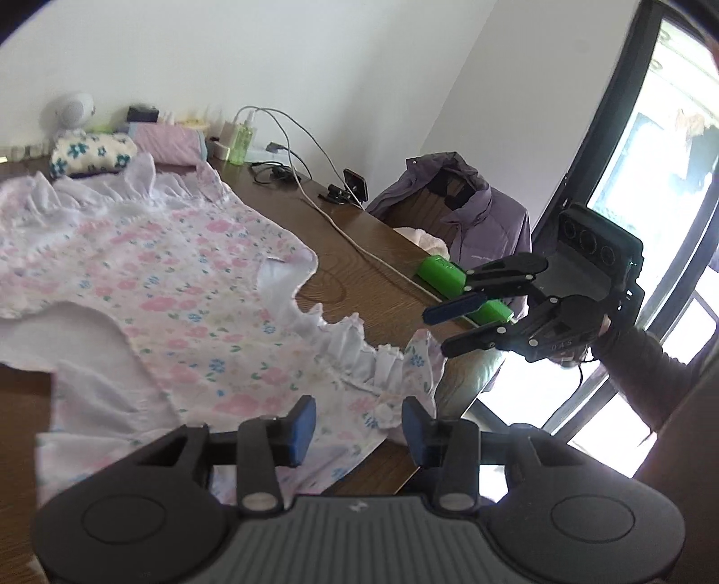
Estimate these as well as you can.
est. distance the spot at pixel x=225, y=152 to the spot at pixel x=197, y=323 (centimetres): 59.8
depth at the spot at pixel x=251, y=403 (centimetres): 19.6
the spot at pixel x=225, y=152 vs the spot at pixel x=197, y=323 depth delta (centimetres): 41.3
